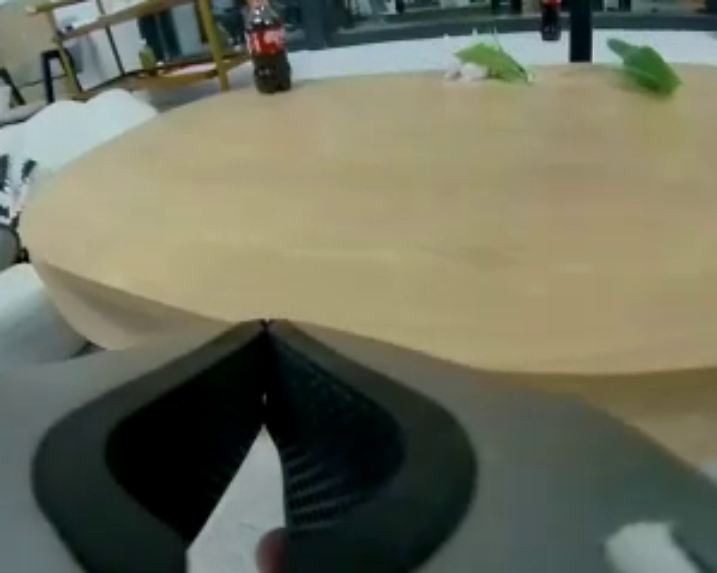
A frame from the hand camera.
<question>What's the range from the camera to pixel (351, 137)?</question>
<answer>30.6 cm</answer>
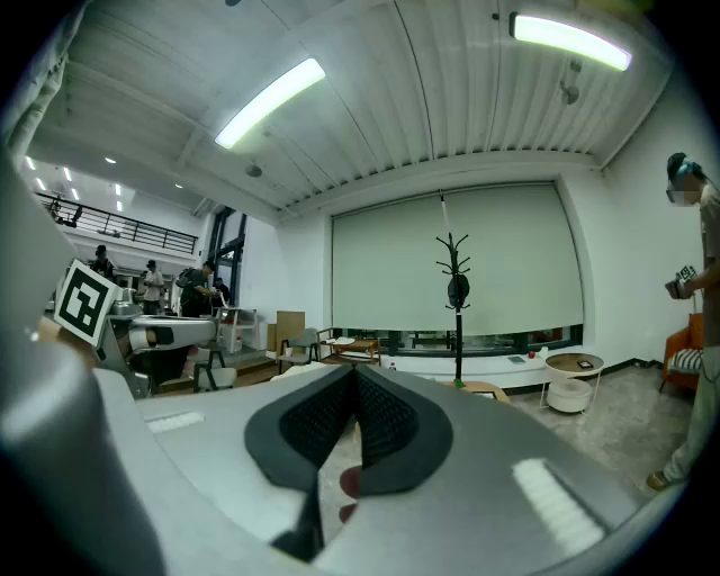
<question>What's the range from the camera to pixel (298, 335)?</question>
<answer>240.3 cm</answer>
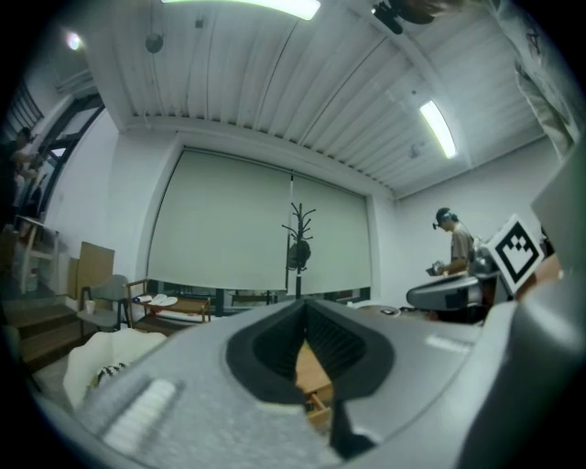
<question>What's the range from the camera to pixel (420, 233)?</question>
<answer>233.8 cm</answer>
